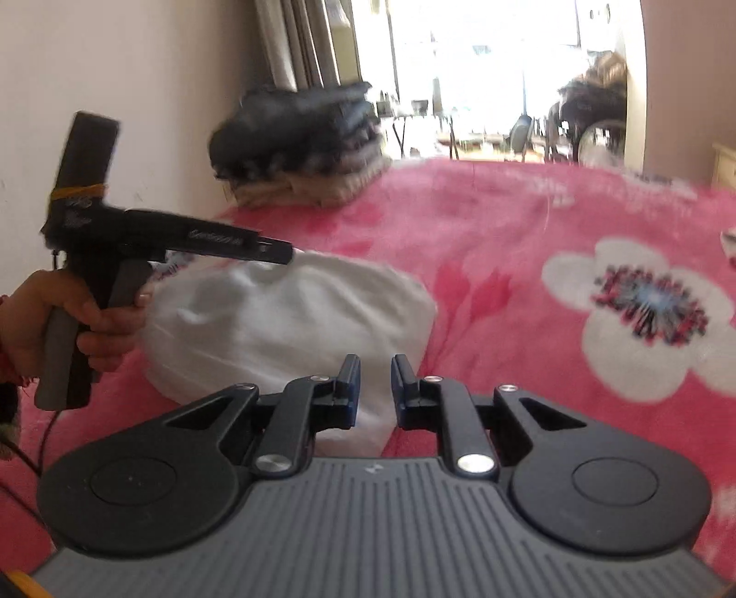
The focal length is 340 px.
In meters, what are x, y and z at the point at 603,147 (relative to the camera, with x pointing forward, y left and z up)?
(1.552, -1.326, 0.792)

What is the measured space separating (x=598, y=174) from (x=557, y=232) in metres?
0.34

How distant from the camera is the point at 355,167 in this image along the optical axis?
546mm

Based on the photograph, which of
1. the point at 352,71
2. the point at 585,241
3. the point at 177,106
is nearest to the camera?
the point at 585,241

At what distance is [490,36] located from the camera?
2543 mm

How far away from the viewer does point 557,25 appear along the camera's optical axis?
2251 millimetres

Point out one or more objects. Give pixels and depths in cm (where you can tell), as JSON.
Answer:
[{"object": "plain cream wall", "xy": [115, 69]}, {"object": "pink-red plush blanket", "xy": [529, 221], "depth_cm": 42.7}]

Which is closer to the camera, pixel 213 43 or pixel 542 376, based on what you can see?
pixel 542 376

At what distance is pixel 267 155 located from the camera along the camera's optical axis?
508 millimetres

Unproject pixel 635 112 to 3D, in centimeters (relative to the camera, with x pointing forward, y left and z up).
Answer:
(119.0, -130.8, 86.5)

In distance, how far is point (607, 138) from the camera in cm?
157.8

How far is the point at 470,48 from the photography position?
2.66m

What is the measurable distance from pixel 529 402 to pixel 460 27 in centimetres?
364.9

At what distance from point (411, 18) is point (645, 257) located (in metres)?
3.22

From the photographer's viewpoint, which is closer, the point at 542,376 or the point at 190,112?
the point at 542,376

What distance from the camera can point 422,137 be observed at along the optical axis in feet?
9.63

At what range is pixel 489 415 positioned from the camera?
3.34 inches

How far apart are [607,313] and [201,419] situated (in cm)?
30.4
